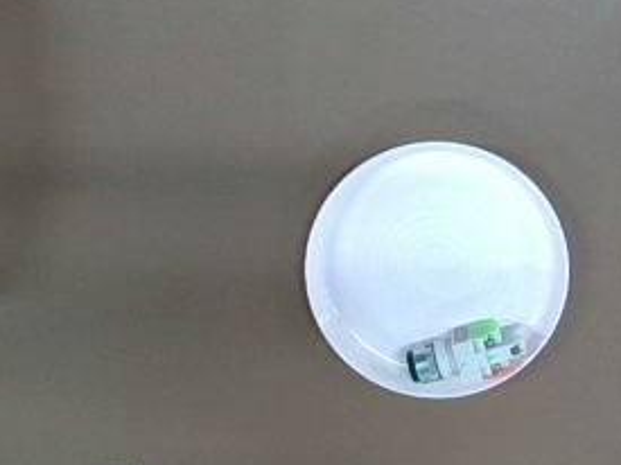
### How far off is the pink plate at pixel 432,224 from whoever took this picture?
Estimated at 61.6 centimeters.

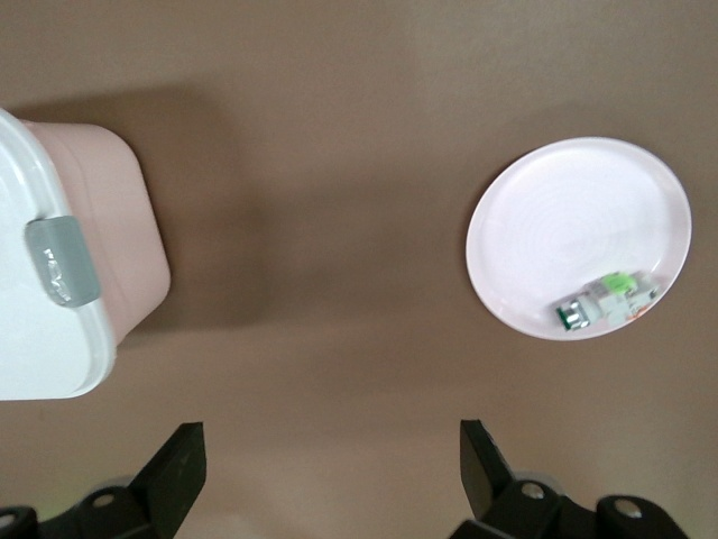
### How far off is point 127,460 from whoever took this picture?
Estimated at 59.3 centimeters.

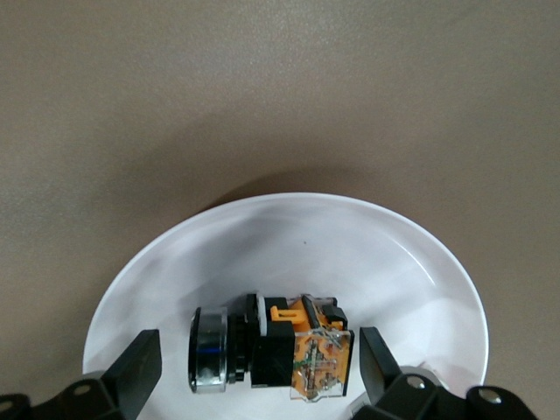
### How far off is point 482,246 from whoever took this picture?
Estimated at 16.5 centimeters.

